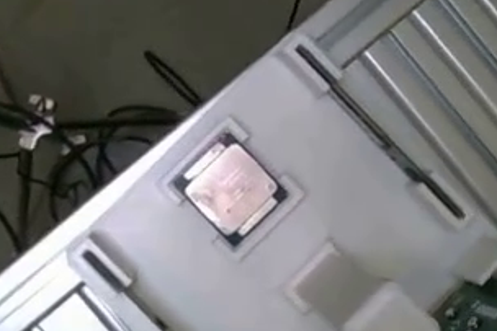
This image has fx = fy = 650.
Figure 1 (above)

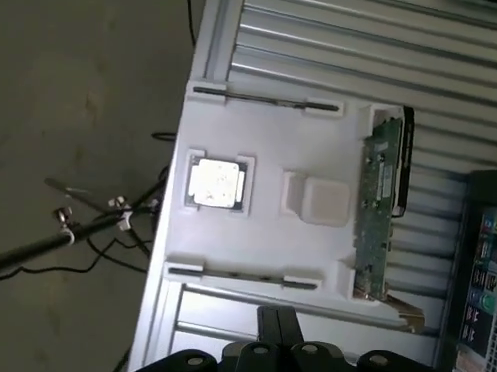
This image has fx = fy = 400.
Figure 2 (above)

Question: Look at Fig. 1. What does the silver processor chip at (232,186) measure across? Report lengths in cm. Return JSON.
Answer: {"result_cm": 5.3}

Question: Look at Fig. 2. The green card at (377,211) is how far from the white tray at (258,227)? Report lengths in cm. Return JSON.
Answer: {"result_cm": 11.2}

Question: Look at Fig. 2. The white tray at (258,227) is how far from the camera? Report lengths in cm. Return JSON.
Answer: {"result_cm": 37.8}

